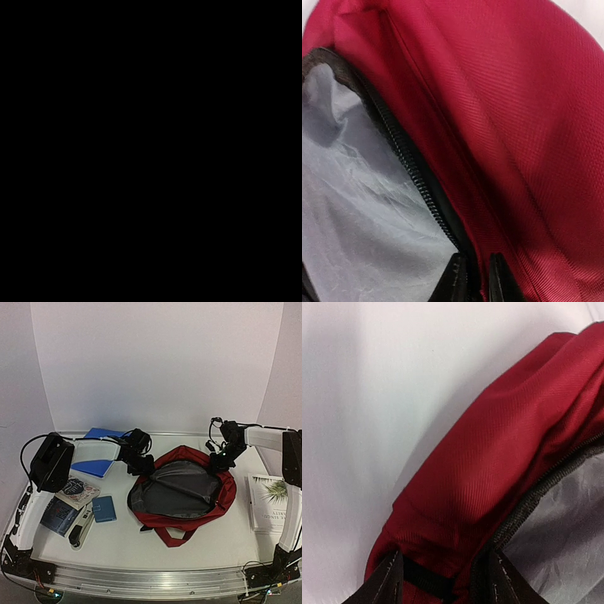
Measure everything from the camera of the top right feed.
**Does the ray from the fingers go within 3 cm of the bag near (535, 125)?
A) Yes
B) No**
B) No

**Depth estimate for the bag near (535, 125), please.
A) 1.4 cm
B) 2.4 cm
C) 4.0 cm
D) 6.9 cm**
D) 6.9 cm

